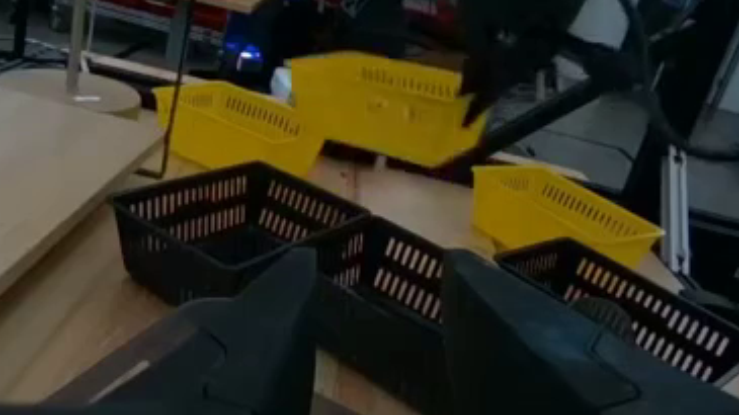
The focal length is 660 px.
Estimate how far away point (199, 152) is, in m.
0.64
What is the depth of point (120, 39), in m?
3.88
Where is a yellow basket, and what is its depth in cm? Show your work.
Pixel: (533, 207)
Edges: (474, 199), (658, 227)
Size in pixels = √((658 − 474)² + (227 − 199)²) = 186 px
True size ≈ 17.8 cm
Distance from the camera = focal length × true size ÷ size in pixels = 660 × 17.8 ÷ 186 = 63.2 cm
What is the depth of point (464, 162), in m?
0.78
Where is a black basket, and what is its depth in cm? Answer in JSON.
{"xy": [209, 225], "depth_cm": 51.1}
